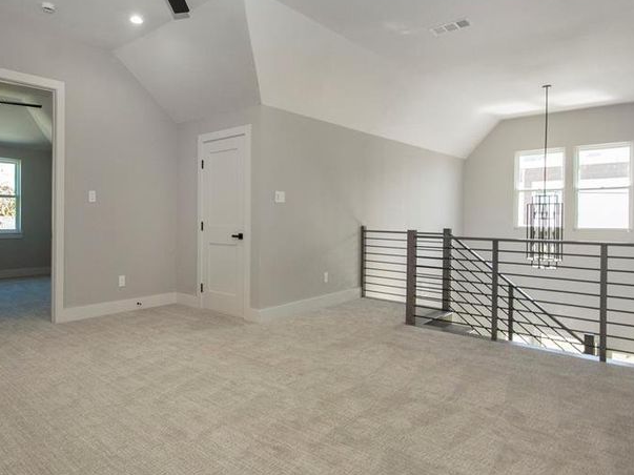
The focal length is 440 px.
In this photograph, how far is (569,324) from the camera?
7746 millimetres

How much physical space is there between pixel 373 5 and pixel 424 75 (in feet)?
6.38

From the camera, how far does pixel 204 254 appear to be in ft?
17.5

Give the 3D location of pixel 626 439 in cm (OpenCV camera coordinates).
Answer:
(155, 102, 214)

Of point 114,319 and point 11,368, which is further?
point 114,319

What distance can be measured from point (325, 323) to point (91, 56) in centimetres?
379

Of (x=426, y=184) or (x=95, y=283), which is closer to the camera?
(x=95, y=283)

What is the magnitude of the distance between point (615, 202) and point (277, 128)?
579cm

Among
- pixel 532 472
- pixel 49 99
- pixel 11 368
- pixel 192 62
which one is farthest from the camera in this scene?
pixel 49 99

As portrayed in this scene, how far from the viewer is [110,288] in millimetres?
5007

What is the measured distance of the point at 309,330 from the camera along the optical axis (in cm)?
428

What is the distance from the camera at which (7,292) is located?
6324 mm

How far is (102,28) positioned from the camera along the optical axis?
14.3 feet

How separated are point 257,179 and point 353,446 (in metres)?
3.22

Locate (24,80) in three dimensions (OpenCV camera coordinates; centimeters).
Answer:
(-279, -149, 428)

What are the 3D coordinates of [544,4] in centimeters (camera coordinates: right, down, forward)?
(189, -193, 368)

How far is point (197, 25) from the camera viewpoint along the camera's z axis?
4.14 meters

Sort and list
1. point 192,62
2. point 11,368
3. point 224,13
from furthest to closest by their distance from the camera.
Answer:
point 192,62
point 224,13
point 11,368

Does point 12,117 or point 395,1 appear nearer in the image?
point 395,1

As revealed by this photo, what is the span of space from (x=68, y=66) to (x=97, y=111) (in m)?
0.49

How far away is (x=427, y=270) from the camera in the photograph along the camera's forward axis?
7.48 m

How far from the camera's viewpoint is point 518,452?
2.02 meters

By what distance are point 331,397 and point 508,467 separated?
107cm
